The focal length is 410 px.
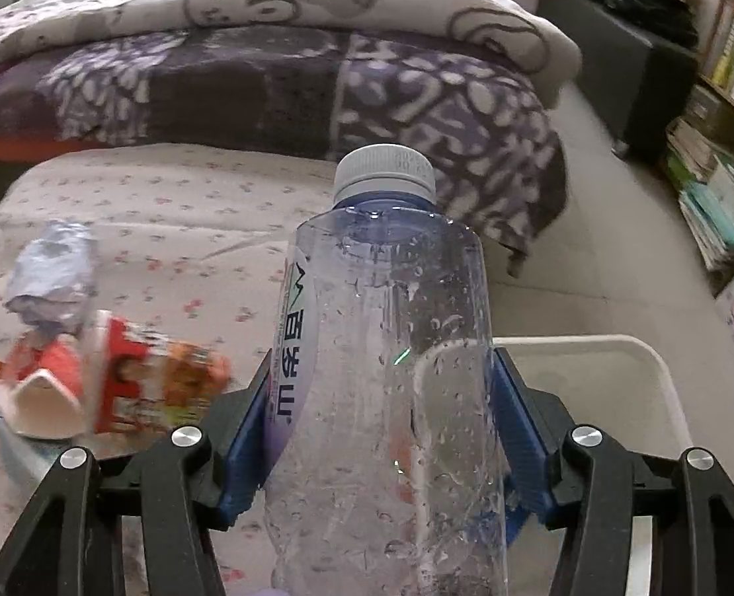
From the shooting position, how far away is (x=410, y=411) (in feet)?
0.291

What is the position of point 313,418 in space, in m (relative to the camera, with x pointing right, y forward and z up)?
(-0.012, 0.089, -0.027)

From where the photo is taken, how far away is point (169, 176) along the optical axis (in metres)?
0.398

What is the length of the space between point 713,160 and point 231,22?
1.070 m

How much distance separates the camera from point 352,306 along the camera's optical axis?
0.097 m

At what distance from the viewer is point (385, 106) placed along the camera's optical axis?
0.422 metres

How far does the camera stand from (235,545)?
201 mm

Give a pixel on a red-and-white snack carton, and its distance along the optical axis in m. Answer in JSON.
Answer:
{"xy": [125, 387], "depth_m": 0.194}

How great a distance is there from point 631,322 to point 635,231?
0.294 meters

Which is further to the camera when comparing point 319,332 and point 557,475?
point 319,332

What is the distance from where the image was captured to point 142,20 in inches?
20.23

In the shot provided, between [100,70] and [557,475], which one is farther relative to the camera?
[100,70]

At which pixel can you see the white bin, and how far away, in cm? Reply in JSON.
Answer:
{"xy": [664, 387], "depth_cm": 27.2}

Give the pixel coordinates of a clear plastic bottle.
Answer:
(383, 387)

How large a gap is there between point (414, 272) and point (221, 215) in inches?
12.32

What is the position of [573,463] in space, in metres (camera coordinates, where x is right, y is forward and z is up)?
(0.041, 0.071, -0.035)

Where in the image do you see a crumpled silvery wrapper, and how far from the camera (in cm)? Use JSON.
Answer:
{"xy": [53, 281], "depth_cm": 24.5}

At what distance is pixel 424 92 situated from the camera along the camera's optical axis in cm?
41.0

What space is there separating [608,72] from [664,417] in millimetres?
1209

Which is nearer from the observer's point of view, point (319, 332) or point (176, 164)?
point (319, 332)

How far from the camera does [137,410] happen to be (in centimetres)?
19.9
